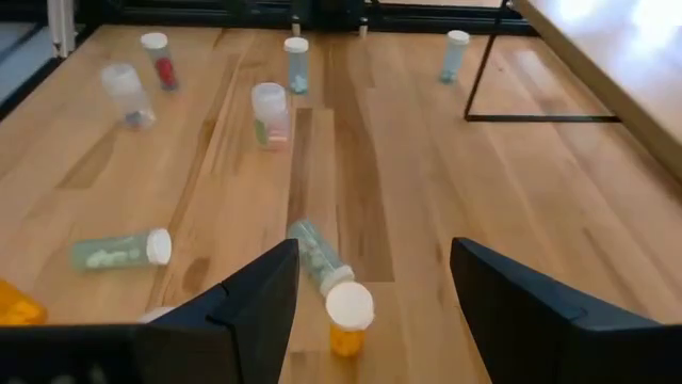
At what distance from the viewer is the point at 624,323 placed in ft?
0.19

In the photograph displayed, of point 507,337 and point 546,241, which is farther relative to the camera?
point 546,241

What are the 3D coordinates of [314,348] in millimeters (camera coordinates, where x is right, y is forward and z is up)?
(-23, 232, -104)

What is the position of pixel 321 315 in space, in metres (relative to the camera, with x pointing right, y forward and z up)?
(-0.020, 0.247, -0.087)

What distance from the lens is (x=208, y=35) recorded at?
0.52 m

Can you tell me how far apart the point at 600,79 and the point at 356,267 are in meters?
0.21

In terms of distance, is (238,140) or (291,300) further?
(238,140)

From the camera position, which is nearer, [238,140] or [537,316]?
[537,316]

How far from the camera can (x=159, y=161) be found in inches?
13.37

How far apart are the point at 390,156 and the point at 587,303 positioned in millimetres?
305

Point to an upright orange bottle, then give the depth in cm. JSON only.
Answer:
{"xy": [346, 318], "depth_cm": 18.4}

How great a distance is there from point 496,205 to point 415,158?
93mm

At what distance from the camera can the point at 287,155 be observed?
35.6cm

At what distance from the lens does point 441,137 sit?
1.282 ft

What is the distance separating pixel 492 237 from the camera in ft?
0.99

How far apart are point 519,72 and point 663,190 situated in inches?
9.39

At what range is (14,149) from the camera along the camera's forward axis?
33.8 cm

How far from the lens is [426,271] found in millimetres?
276
